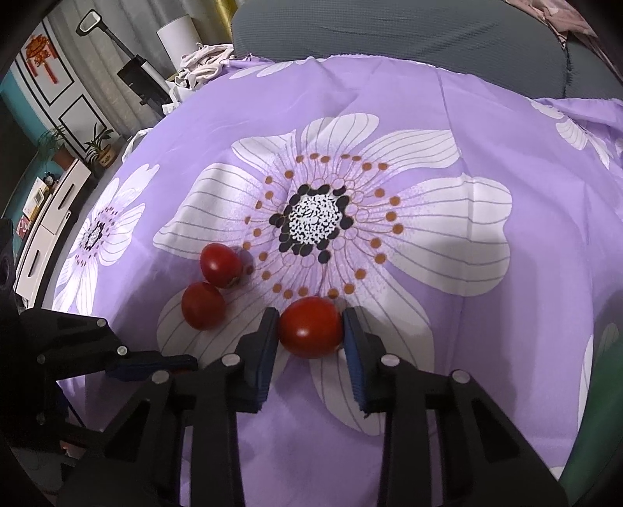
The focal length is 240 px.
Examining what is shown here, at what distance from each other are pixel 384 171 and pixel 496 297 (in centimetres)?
9.7

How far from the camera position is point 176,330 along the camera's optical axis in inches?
5.26

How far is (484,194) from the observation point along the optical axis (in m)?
0.110

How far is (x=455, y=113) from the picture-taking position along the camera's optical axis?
0.188 meters

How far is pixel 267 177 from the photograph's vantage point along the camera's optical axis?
0.517ft

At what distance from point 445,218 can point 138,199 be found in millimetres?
306

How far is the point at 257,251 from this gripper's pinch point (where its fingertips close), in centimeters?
5.9

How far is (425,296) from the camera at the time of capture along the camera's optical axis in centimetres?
11.3

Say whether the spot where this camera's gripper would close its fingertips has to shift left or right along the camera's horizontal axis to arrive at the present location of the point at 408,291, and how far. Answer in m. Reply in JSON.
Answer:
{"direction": "right", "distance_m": 0.049}

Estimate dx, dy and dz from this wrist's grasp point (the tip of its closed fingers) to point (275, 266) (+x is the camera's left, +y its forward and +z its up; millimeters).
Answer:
(24, 17, 29)

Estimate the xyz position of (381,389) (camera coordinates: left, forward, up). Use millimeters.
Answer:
(-23, 68, -45)

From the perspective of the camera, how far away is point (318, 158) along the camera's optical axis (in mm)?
149

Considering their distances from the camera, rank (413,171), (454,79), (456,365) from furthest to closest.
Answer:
1. (454,79)
2. (413,171)
3. (456,365)

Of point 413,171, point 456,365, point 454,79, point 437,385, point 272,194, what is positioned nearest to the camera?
point 437,385

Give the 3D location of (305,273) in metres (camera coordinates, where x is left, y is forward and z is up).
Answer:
(0.004, 0.138, -0.011)

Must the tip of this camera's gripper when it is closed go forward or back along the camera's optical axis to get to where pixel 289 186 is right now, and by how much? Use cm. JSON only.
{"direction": "forward", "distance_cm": 2.3}

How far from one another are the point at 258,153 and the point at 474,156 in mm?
165

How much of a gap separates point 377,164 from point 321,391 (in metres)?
0.133

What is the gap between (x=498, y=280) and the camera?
98 millimetres

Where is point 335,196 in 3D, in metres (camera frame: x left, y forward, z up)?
(-0.014, 0.141, 0.035)

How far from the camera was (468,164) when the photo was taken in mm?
126

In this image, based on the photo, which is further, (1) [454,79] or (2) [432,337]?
(1) [454,79]

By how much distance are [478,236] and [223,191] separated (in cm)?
17.5

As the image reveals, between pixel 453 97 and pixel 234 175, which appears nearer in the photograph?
pixel 234 175

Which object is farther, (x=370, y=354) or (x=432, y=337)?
(x=432, y=337)

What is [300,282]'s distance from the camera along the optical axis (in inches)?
5.42

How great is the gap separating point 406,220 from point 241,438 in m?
0.155
